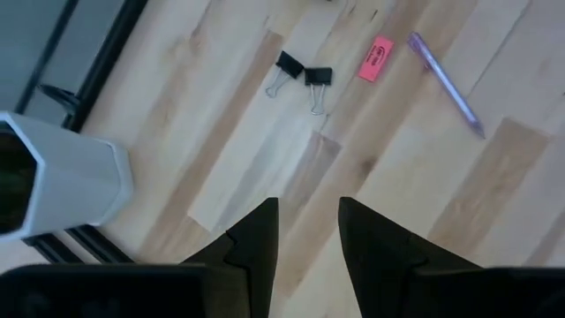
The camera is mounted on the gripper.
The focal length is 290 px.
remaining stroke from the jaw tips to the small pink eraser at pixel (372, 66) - 26.0 cm
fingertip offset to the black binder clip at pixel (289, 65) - Left: 0.5 cm, up: 4.6 cm and forward: 28.2 cm
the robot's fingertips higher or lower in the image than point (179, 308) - Higher
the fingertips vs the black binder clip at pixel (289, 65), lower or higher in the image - Lower
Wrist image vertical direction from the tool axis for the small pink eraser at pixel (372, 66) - Up
